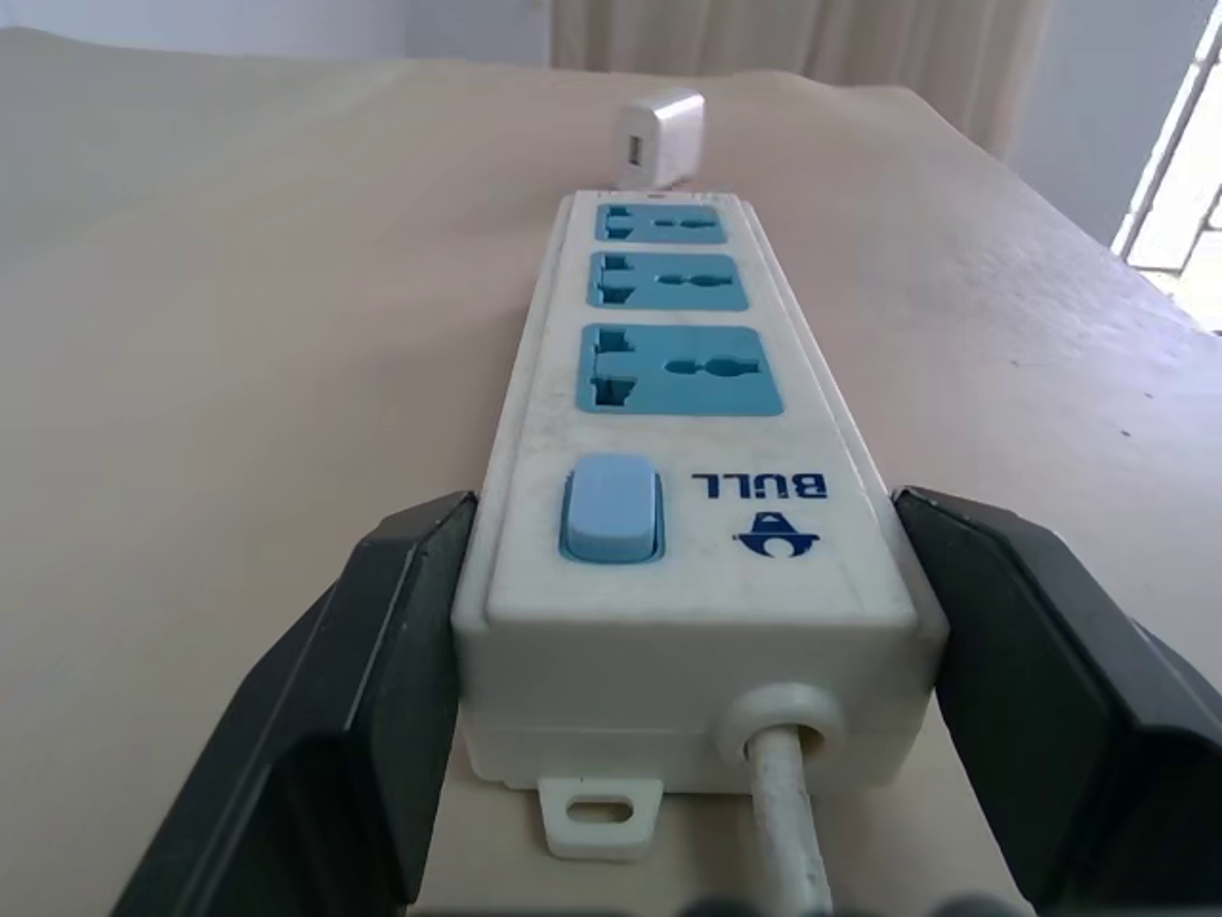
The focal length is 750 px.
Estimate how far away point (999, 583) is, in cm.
7.5
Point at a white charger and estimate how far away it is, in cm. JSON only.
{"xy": [642, 142], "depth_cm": 31.0}
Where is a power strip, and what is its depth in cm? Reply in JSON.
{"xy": [694, 577], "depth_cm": 8.8}
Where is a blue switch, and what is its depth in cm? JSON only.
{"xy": [613, 507], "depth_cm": 9.4}
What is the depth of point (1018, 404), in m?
0.187
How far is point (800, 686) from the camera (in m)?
0.088
